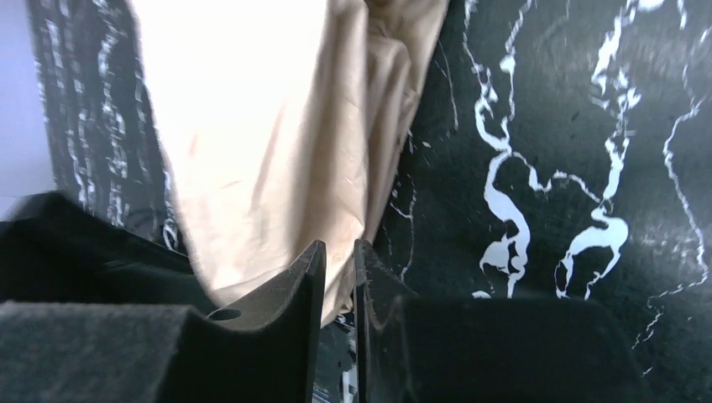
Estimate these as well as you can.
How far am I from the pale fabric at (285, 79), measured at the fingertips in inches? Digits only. 2.9
